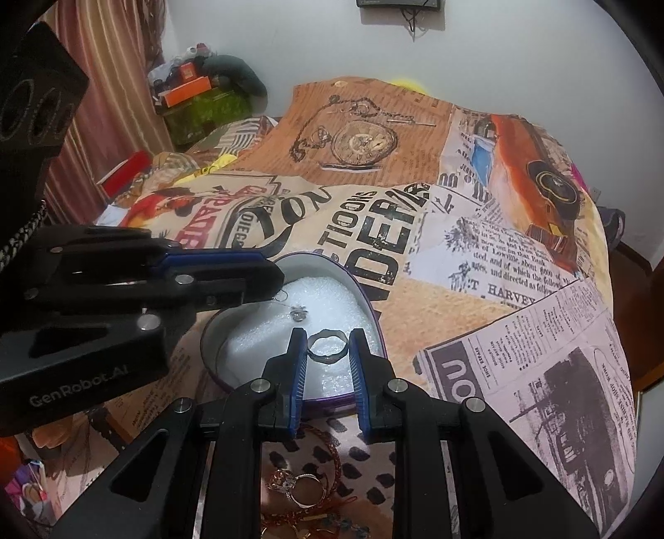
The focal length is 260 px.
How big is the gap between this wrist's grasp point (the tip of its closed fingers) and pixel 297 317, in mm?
28

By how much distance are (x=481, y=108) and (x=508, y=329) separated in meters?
1.309

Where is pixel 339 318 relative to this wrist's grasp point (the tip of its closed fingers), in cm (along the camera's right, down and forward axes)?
(0.8, -1.1, 1.7)

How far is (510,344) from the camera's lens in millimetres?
140

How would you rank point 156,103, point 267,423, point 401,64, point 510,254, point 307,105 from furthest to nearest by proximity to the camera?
point 156,103 > point 401,64 > point 307,105 > point 510,254 > point 267,423

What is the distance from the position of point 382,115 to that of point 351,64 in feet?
3.119

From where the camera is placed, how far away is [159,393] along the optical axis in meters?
0.128

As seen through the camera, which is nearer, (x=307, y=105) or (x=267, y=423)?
(x=267, y=423)

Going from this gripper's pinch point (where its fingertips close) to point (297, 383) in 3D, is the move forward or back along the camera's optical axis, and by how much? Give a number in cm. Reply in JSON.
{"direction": "back", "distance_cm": 4.7}

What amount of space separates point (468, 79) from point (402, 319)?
52.15 inches

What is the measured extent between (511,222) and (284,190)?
0.362 meters

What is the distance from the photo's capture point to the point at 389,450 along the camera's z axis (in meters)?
0.111

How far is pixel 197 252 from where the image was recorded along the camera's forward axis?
0.105 m

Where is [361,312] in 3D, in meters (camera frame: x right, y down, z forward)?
(0.022, 0.022, 0.146)

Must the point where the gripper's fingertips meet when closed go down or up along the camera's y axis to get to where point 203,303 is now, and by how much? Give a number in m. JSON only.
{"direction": "up", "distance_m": 0.026}

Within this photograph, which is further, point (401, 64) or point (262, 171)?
point (401, 64)

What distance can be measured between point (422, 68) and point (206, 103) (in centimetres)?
119.3

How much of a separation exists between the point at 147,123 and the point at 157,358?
194.0cm

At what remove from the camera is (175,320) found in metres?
0.070

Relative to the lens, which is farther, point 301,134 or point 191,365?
point 301,134

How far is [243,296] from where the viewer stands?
0.101 metres

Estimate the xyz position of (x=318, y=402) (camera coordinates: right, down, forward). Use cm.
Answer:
(-0.3, 6.0, 11.0)

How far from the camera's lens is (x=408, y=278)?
0.612 feet

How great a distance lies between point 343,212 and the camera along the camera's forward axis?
228 mm

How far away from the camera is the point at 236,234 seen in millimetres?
254

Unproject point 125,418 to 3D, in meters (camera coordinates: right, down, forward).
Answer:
(-0.133, 0.097, 0.112)

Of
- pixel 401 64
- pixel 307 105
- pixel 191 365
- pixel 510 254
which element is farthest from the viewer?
pixel 401 64
